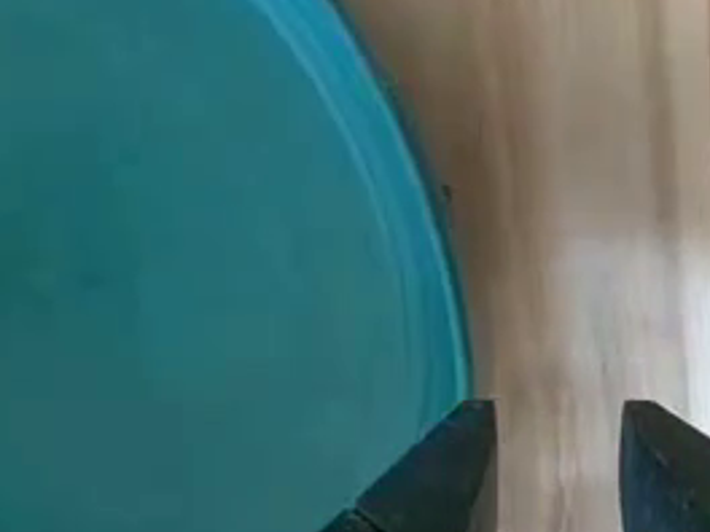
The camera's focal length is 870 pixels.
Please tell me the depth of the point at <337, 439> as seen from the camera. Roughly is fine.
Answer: I'd say 17 cm.
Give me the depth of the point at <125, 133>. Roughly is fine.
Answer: Looks like 17 cm.
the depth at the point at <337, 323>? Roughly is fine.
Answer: Around 16 cm.
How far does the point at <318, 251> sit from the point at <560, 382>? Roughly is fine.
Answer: It comes to 5 cm.
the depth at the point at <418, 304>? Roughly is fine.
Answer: Maybe 15 cm.
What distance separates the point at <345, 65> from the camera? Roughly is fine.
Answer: Close to 14 cm.
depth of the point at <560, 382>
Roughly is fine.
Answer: Looks like 16 cm.
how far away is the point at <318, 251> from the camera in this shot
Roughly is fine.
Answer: The camera is 16 cm from the point at <318, 251>.
